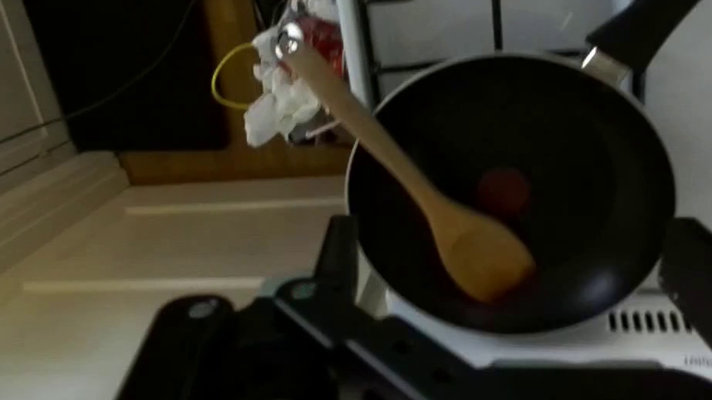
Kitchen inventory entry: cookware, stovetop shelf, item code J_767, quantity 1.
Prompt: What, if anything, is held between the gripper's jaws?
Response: Nothing is clearly held

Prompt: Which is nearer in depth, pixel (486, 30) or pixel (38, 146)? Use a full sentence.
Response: Between pixel (486, 30) and pixel (38, 146), the one closer to the camera is pixel (486, 30).

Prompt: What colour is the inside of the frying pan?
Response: The inside of the pan is mostly black.

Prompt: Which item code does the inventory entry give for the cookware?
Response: J_767

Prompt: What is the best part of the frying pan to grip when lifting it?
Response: Its long handle

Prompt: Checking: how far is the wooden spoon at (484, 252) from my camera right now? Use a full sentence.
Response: The wooden spoon at (484, 252) is at a depth of 48.3 centimetres.

